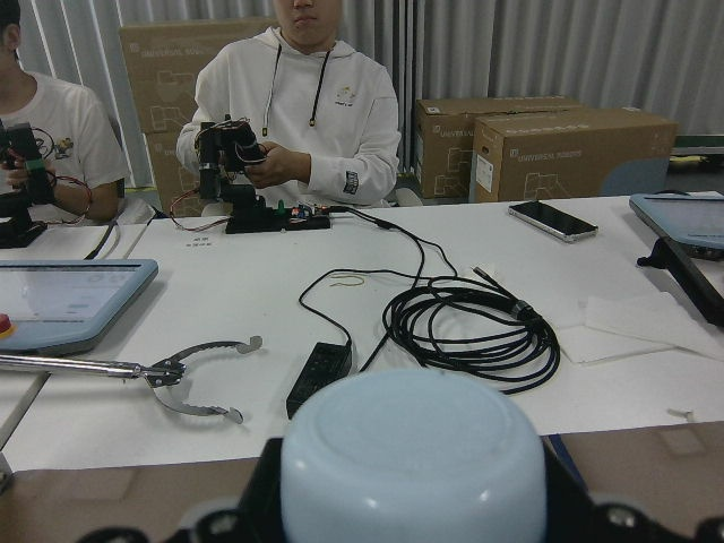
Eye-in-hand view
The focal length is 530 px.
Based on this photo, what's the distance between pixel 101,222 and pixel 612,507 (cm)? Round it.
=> 139 cm
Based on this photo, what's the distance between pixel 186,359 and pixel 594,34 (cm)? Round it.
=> 324 cm
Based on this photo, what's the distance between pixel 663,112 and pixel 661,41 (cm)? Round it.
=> 44 cm
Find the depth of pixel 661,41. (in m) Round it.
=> 3.11 m
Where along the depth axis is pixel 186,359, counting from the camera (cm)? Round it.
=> 67 cm
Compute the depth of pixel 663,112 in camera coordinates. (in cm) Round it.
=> 332 cm
